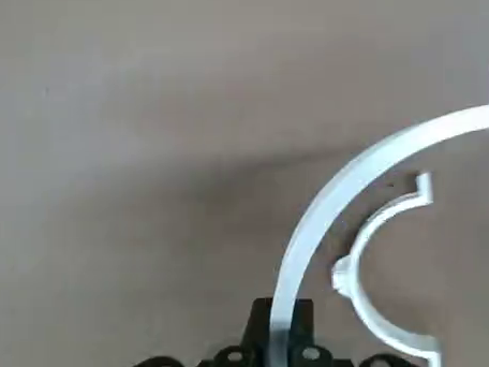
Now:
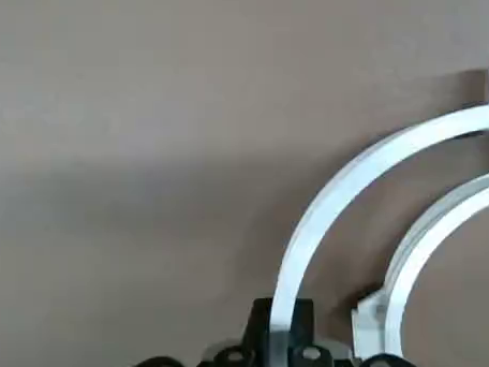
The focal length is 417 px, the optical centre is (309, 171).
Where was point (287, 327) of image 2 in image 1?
moved
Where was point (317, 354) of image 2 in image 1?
on the gripper
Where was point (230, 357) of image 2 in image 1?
on the gripper
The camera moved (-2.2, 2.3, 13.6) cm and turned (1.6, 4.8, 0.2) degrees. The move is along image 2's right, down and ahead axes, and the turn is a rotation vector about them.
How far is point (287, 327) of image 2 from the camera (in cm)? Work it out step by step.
Same point in image 1: it moved, so can't triangulate
Estimated depth ≈ 13.1 cm
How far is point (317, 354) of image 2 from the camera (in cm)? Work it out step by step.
Same point in image 1: it moves with the camera, so can't triangulate
Estimated depth ≈ 10.6 cm
